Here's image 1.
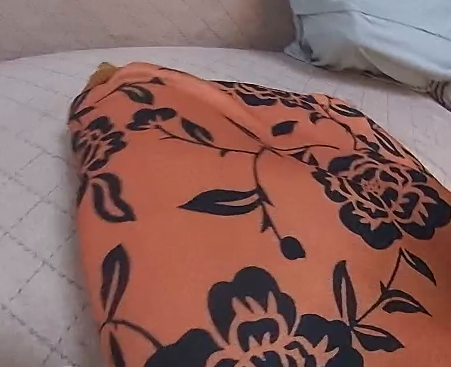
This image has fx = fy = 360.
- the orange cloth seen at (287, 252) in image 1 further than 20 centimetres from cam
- no
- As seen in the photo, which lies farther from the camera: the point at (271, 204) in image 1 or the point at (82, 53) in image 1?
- the point at (82, 53) in image 1
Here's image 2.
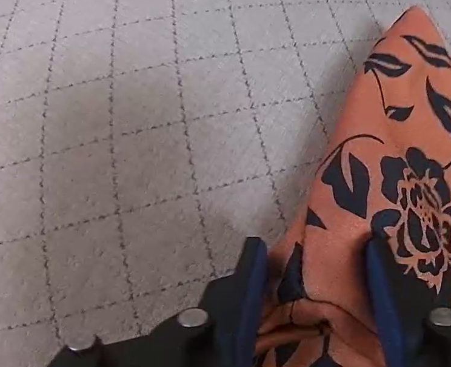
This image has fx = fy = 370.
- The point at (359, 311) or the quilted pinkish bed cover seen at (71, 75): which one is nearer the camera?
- the point at (359, 311)
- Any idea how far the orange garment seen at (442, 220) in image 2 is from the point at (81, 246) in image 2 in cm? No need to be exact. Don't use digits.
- fifteen centimetres
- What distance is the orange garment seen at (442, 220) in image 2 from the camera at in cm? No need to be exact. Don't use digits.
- fourteen centimetres
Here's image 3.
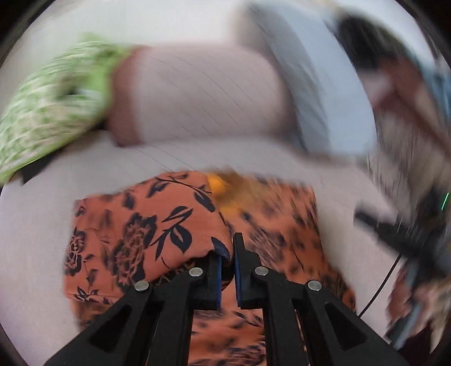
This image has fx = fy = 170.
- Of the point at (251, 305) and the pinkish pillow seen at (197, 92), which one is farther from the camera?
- the pinkish pillow seen at (197, 92)
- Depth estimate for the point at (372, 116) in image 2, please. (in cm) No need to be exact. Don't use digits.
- fourteen centimetres
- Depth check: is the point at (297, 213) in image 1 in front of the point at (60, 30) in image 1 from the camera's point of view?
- yes
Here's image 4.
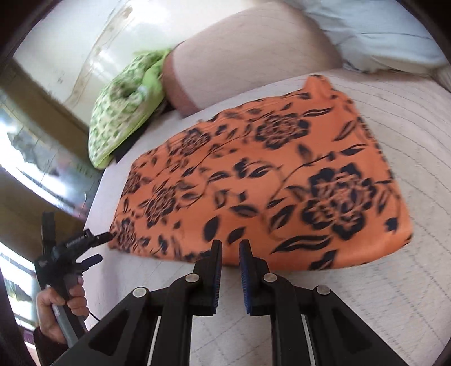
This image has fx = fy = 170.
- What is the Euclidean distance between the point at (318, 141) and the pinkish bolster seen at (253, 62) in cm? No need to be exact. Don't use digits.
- twenty-six centimetres
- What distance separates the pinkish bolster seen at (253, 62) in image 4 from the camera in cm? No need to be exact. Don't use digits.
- twenty-nine centimetres
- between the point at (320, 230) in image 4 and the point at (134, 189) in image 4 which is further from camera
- the point at (134, 189) in image 4
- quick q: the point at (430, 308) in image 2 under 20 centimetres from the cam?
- yes
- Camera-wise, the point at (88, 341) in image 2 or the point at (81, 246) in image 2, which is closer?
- the point at (88, 341) in image 2
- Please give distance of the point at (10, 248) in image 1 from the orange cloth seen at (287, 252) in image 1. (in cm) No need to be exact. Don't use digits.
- thirteen centimetres
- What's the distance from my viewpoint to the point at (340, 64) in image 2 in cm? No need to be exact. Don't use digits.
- eighteen centimetres
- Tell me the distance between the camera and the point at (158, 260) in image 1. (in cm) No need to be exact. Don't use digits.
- eleven centimetres
